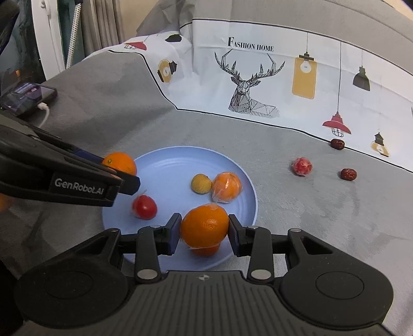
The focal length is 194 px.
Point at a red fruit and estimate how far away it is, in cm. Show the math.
Pixel: (144, 207)
Opposite edges: (135, 198), (154, 217)
Apparent span = √((154 − 135)² + (217 − 198)²) = 27 px
Actual span ≈ 3.3 cm
Distance from the camera = focal length × actual span / apparent span = 194 × 3.3 / 27 = 23.7 cm
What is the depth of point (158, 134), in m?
0.37
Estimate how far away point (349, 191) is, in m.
0.26
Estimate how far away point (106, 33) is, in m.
0.63
